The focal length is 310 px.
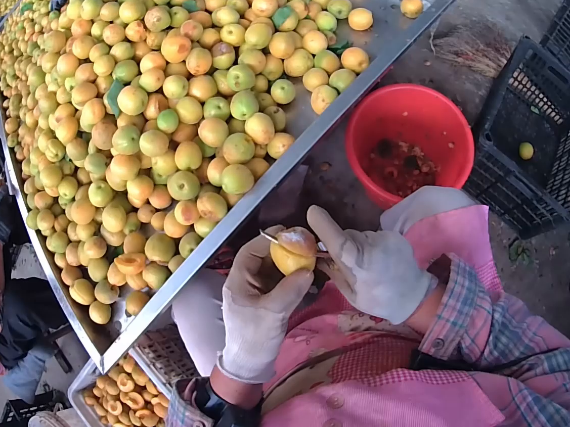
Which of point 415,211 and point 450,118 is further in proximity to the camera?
point 450,118

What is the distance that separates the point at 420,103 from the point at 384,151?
0.756 feet

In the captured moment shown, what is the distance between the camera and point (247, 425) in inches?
9.18

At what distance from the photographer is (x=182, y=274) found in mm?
450

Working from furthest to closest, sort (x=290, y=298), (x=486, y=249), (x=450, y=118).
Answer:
(x=450, y=118)
(x=486, y=249)
(x=290, y=298)

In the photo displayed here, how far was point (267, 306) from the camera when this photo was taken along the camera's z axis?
268mm

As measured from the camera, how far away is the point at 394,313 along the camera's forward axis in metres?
0.295

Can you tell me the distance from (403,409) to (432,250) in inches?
9.53

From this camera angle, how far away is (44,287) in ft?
1.976

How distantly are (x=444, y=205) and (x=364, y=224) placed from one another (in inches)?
18.32

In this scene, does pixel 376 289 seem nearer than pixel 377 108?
Yes

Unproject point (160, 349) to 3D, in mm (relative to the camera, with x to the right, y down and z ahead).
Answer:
(-333, 370, 732)

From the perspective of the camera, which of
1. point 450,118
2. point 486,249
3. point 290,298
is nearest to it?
point 290,298

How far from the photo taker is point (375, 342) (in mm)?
357

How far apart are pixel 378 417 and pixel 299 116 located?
476 mm

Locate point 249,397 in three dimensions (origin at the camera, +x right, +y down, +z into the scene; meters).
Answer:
(-0.034, 0.187, 0.274)

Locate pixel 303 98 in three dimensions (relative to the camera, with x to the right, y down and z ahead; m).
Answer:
(0.034, -0.208, 0.535)

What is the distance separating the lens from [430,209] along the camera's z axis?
1.356ft

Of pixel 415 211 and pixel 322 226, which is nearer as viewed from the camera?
pixel 322 226

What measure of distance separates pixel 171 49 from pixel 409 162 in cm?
70.9

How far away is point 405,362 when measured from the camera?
309 mm

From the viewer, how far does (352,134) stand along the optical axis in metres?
0.660

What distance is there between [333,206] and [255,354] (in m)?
0.649
